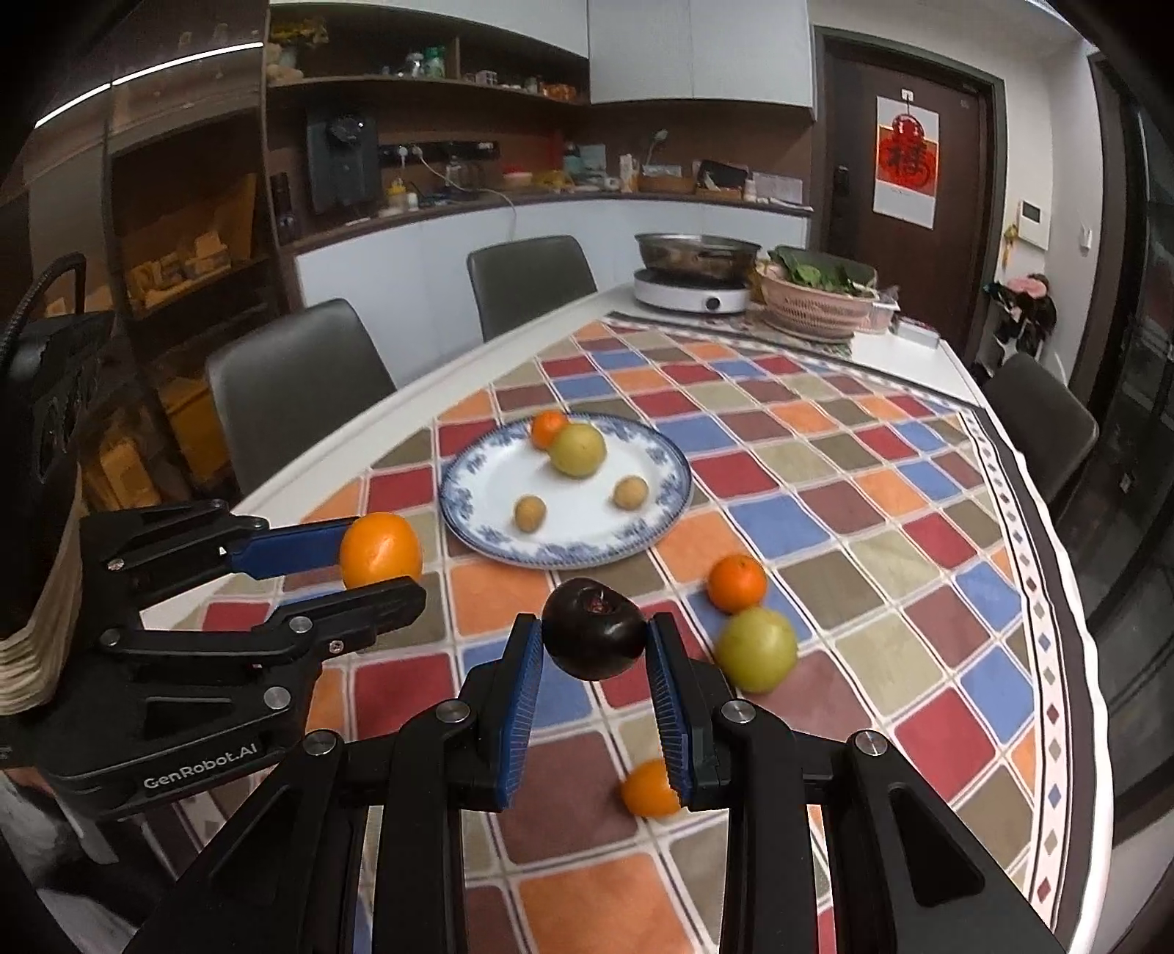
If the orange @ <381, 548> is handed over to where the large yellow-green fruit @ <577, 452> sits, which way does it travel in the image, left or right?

right

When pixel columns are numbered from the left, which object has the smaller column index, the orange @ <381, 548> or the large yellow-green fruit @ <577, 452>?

the orange

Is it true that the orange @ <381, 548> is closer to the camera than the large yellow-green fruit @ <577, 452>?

yes

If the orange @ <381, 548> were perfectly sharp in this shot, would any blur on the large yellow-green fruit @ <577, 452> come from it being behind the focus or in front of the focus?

behind the focus

